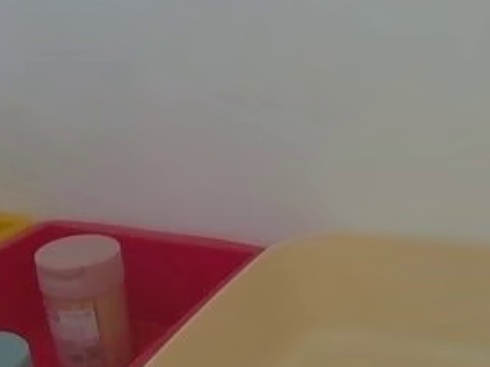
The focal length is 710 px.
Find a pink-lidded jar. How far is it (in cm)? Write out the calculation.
Location: (81, 265)
Edge pixels: (48, 313), (124, 302)
Span in the image = √((124 − 48)² + (313 − 302)²) = 77 px
Physical span ≈ 4.4 cm
Distance from the camera = focal length × physical span ÷ span in the image = 710 × 4.4 ÷ 77 = 40.6 cm
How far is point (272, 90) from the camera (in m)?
0.449
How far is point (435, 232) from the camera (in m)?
0.458
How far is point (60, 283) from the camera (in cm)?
40.4
